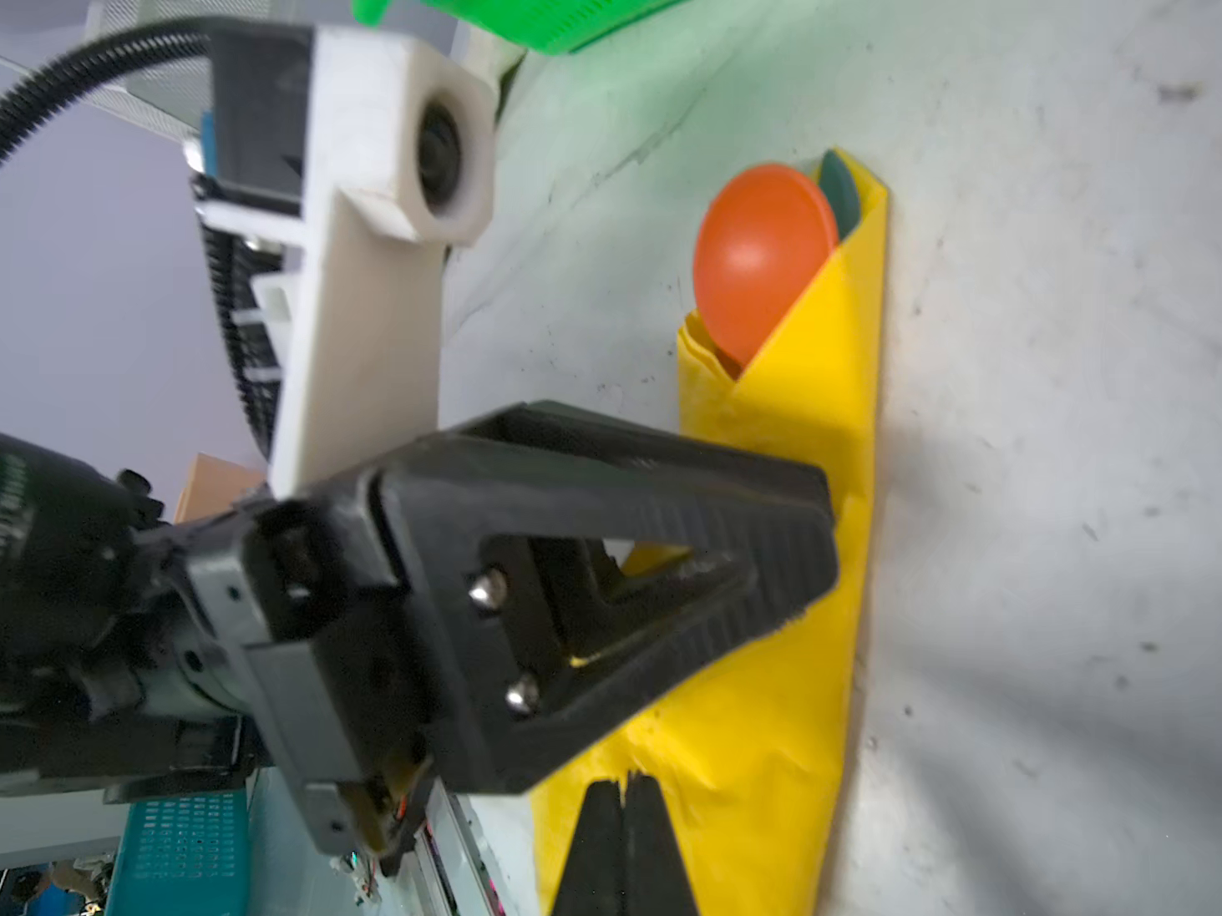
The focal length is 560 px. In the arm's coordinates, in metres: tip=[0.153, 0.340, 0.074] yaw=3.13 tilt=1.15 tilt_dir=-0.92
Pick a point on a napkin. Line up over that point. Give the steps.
Napkin: pixel (780, 737)
Where the gripper would land: (778, 782)
Gap right in the image ~ 0.001 m
Gap up in the image ~ 0.009 m
Image right, in the arm's axes = (cos(yaw), sin(yaw)) = (cos(3.13), sin(3.13)) = (-1.000, 0.012)
Image up, in the arm's axes = (-sin(yaw), cos(yaw)) = (-0.012, -1.000)
Move = gap right * image right + gap up * image up = 0.001 * (-1.000, 0.012) + 0.009 * (-0.012, -1.000) = (-0.001, -0.009) m
Goal = tip + move = (0.153, 0.340) + (-0.001, -0.009) = (0.152, 0.331) m
Length of the move = sqrt((-0.001)**2 + (-0.009)**2) = 0.009 m
Lined up to begin with (within 0.02 m)? 0.009 < 0.02, so yes
